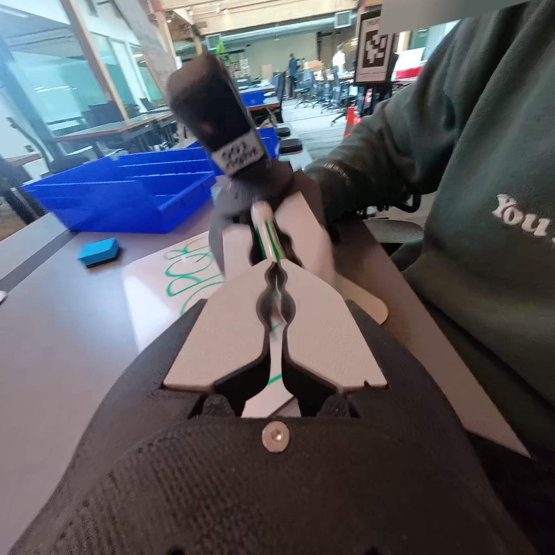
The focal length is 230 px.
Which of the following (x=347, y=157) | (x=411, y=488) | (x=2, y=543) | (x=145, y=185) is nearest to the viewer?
(x=411, y=488)

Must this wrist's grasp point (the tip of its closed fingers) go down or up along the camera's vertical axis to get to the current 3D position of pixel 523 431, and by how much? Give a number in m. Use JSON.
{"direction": "down", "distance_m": 0.113}

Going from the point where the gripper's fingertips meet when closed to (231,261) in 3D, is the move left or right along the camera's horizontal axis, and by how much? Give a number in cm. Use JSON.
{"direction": "left", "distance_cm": 3.4}

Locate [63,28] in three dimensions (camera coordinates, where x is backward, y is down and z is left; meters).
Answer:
(-4.057, -4.339, 3.730)

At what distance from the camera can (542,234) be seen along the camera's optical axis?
156 mm

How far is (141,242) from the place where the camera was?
1.401 ft

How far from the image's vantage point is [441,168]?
0.315m

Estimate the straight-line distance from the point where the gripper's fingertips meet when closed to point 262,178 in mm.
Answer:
97

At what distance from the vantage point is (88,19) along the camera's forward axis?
457.7 centimetres

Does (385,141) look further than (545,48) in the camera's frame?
Yes

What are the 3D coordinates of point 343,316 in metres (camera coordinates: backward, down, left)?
(-0.087, 0.015, -0.025)

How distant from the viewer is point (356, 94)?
307.5 cm

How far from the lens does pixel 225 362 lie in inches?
2.74

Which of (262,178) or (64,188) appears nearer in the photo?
(262,178)

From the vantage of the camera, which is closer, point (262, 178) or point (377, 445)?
point (377, 445)

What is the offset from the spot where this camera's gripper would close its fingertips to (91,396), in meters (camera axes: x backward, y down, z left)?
(-0.065, 0.116, 0.167)

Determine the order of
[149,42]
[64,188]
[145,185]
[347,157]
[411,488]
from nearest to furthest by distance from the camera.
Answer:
1. [411,488]
2. [347,157]
3. [64,188]
4. [145,185]
5. [149,42]

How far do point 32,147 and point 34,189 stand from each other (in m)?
5.869

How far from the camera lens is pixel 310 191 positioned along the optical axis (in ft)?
0.586

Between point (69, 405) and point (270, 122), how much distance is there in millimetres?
2261

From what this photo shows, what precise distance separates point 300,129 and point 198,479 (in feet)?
16.967

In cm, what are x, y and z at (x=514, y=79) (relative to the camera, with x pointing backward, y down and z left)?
(-18.5, -15.7, -18.8)

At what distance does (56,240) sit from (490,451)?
0.702 m

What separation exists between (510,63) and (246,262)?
0.861ft

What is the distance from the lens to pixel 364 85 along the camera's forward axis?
1.444m

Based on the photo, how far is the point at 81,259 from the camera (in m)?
0.369

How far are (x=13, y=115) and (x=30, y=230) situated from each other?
243.06 inches
